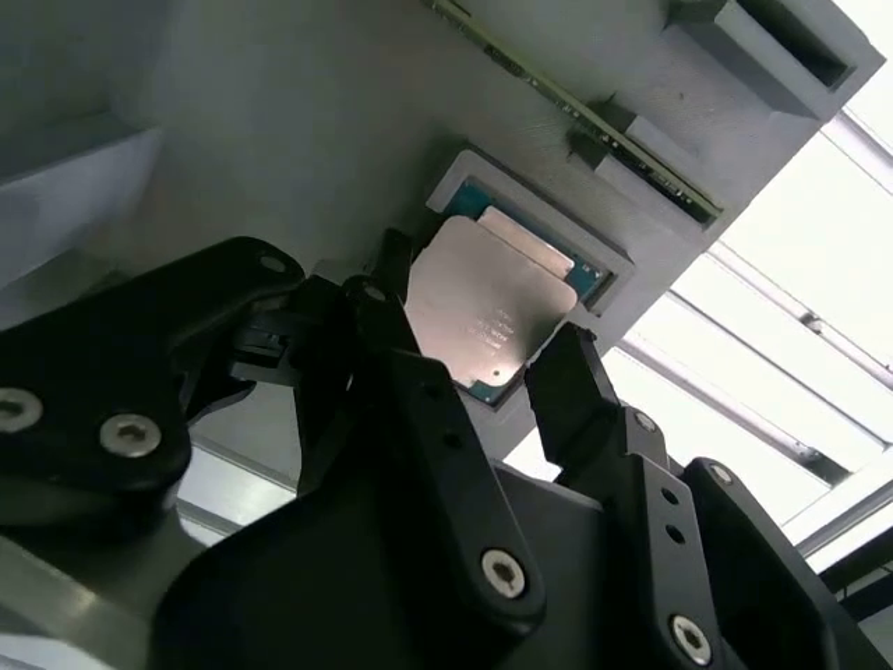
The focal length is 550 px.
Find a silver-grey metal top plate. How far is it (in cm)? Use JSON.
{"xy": [484, 306], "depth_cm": 15.0}
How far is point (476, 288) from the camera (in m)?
0.147
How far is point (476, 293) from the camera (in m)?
0.148
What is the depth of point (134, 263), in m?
0.162
